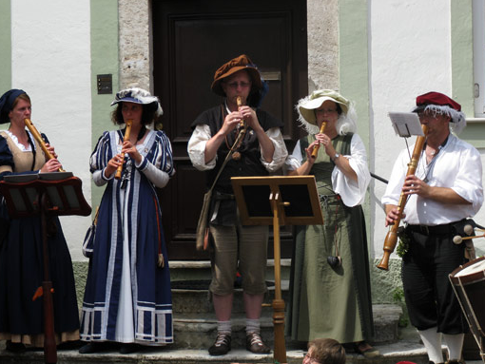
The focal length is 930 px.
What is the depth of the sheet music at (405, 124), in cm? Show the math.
Edge pixels: (388, 113), (423, 135)
Physical size ≈ 25.5 cm
Apparent size = sqrt((423 - 388)^2 + (135 - 113)^2) = 41 px
Depth = focal length * physical size / apparent size = 930 * 25.5 / 41 = 578.4 cm
